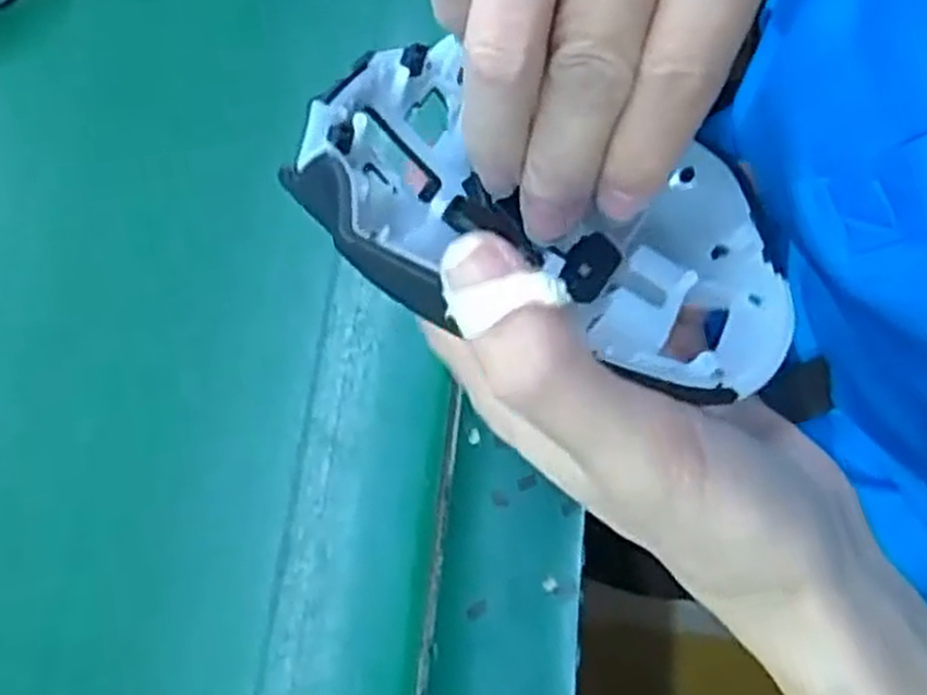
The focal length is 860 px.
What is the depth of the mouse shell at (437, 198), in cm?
20.0
